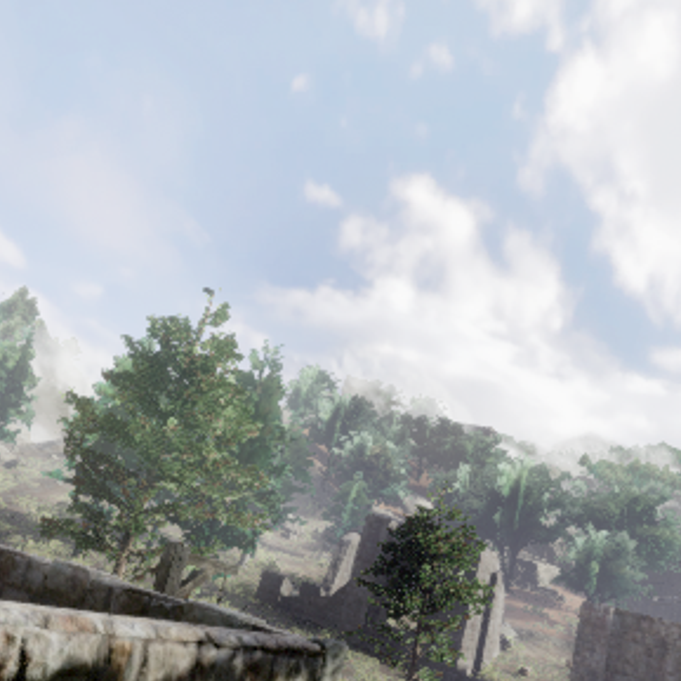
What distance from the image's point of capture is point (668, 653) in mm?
30932

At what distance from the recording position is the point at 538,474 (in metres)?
73.9

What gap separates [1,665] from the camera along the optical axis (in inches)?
158

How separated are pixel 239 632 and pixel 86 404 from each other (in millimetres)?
16563

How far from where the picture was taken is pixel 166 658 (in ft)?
16.8

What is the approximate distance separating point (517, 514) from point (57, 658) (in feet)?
239

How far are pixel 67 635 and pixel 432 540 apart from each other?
72.4 ft

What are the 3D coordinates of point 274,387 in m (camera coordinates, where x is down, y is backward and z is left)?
(2.10, -31.32, 2.77)

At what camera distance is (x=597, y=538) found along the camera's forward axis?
60.2m

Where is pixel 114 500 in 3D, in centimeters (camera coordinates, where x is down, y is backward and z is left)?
(462, -2105, 640)

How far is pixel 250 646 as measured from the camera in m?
5.95

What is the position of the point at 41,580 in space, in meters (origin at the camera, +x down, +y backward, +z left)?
(2.92, -8.89, 3.60)

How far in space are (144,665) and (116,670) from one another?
0.25 metres

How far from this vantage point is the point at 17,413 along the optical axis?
6025cm

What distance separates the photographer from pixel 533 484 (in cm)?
7375

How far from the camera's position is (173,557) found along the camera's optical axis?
11509 mm
